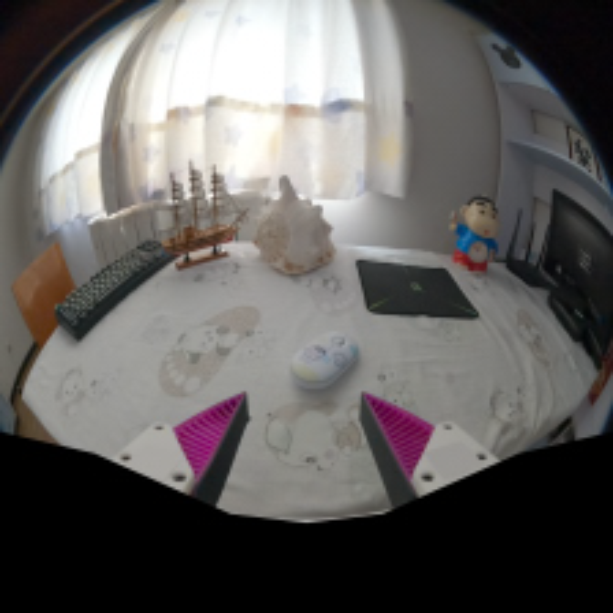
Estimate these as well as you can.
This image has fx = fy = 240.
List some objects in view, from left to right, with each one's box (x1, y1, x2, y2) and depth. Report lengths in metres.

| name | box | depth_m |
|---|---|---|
| white radiator | [88, 192, 265, 268] | 0.724 |
| wooden model ship | [161, 161, 246, 268] | 0.492 |
| large conch shell | [255, 175, 337, 274] | 0.465 |
| white computer mouse | [290, 331, 358, 389] | 0.282 |
| black mouse pad | [356, 260, 479, 317] | 0.460 |
| cartoon boy figurine | [449, 197, 498, 271] | 0.527 |

